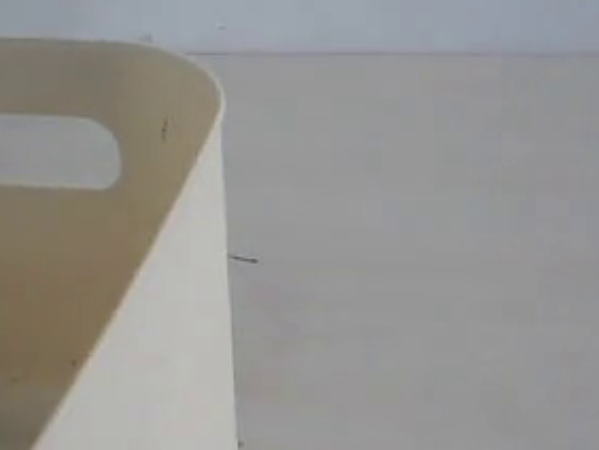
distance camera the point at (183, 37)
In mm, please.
Around 689 mm.
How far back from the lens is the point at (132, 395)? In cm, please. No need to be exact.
Around 22 cm.
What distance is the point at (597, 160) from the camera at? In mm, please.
Around 539 mm.
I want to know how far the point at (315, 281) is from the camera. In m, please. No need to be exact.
Around 0.46 m.
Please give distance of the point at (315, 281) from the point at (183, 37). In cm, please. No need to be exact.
Around 28 cm.
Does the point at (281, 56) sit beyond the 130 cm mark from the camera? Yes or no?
No.
